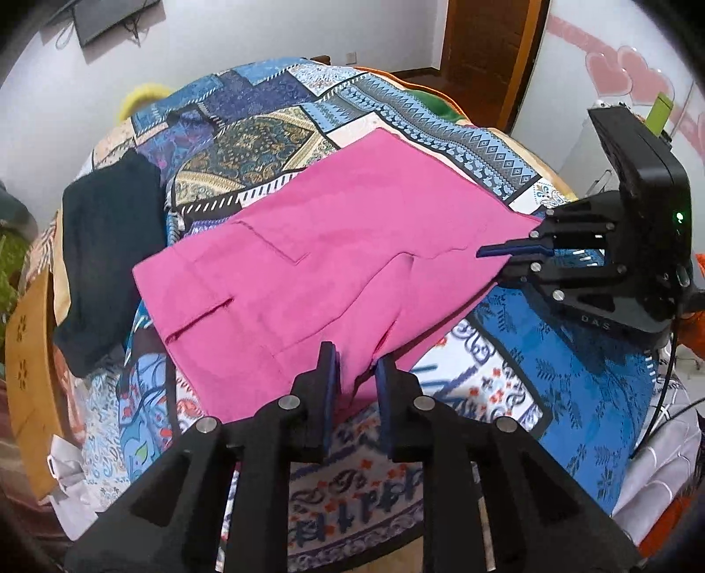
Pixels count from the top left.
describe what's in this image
A wrist or hand-held gripper camera looks down at a pink garment on a patterned, mostly blue patchwork cloth, with a second black gripper reaching in from the right to its edge and a dark folded cloth on the left.
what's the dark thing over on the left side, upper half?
a dark folded garment or cloth
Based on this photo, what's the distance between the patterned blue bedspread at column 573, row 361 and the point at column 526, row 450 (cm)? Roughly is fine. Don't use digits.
Eleven centimetres
